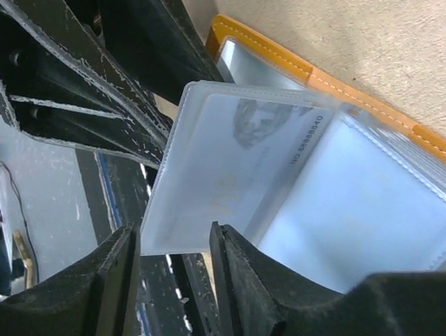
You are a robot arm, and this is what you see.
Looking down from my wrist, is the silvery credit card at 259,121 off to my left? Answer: nope
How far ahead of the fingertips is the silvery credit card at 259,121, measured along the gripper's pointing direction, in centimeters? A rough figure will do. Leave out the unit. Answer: 2
